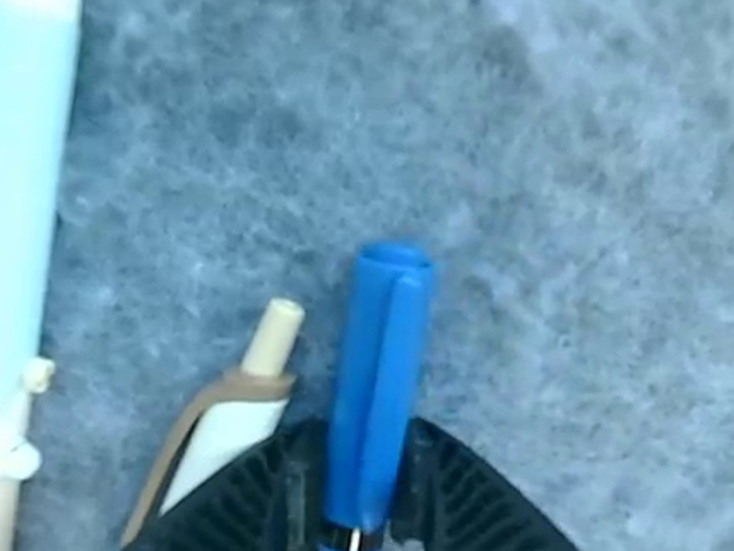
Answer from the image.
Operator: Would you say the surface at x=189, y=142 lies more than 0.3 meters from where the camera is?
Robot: no
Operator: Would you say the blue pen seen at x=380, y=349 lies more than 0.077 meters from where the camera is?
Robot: yes
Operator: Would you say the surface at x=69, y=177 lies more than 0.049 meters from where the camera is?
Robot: yes
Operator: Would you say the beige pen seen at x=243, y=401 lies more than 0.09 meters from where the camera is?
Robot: yes
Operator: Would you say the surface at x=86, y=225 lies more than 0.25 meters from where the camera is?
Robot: no
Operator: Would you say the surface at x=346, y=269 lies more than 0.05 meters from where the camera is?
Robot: yes
